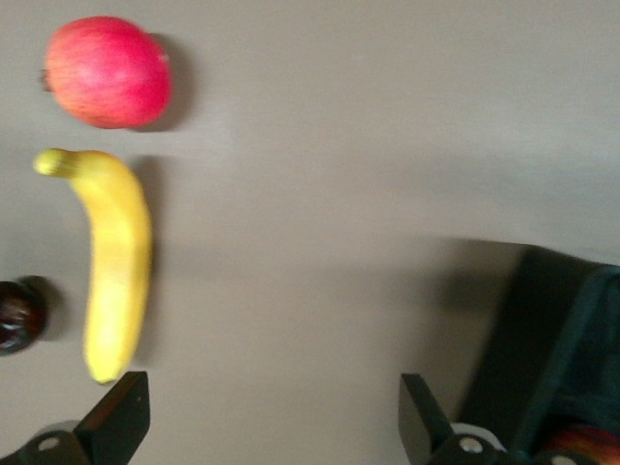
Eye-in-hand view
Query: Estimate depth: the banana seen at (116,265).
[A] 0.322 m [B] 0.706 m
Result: [A]
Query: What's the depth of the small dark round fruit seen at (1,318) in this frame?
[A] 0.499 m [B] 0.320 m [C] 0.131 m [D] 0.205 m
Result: [B]
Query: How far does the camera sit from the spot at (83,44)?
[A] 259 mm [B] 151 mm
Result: [A]
